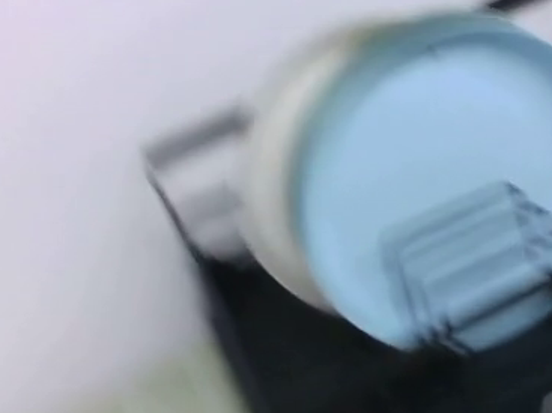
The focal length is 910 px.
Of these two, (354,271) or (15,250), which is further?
(15,250)

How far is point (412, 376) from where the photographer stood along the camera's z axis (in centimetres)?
55.5

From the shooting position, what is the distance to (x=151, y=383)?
0.685 metres

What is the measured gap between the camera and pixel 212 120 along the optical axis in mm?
660

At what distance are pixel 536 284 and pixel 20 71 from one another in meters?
0.358

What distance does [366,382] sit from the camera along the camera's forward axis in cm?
56.4

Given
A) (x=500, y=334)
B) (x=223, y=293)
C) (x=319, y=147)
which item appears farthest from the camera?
(x=223, y=293)

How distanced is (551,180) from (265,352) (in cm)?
22.3

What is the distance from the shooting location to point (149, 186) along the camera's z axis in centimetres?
66.4

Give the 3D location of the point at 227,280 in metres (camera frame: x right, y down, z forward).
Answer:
(-0.038, 0.058, 0.710)

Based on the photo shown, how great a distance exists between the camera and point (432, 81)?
1.635 feet

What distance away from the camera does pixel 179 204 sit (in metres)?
0.679

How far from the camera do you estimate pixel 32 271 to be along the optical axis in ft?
2.169

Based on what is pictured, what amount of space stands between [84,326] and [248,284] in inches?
5.03

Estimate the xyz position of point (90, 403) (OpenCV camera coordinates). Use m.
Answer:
(-0.140, 0.150, 0.690)

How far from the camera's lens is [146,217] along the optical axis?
2.207 feet

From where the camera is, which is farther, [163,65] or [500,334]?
[163,65]

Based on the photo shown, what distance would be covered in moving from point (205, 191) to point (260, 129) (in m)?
0.137

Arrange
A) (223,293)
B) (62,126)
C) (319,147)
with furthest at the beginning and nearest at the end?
(223,293)
(62,126)
(319,147)

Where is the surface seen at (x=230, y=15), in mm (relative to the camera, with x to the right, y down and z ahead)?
(-31, -132, 632)

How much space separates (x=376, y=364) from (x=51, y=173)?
0.260 meters
